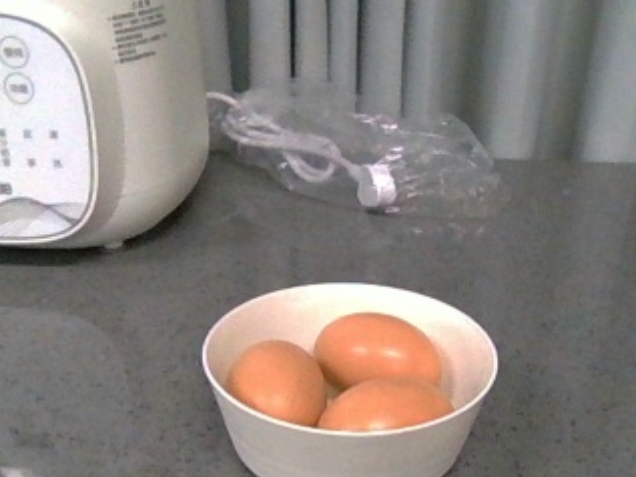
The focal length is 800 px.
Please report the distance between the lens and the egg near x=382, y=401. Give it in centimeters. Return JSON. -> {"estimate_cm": 29.7}
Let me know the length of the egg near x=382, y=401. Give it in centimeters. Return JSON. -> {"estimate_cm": 4.5}
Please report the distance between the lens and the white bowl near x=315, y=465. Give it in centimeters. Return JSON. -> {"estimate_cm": 29.1}
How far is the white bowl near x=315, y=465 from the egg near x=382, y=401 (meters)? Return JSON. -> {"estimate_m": 0.034}
